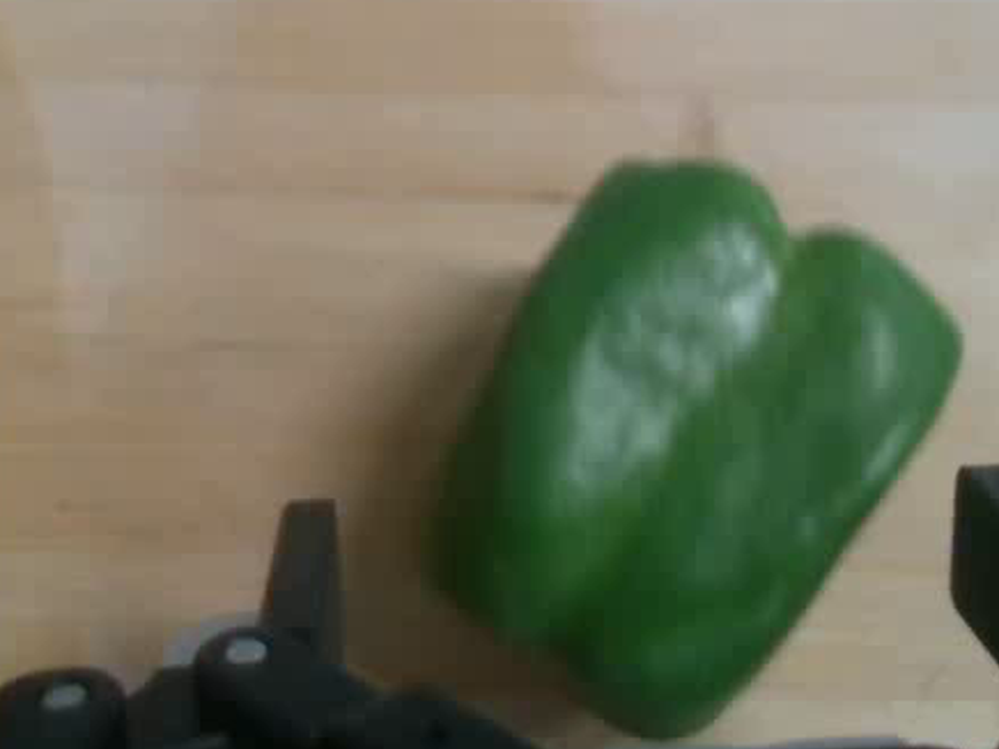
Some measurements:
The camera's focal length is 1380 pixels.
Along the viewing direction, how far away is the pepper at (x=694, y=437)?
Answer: 21.0 centimeters
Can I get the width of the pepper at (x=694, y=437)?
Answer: 6.1 centimeters
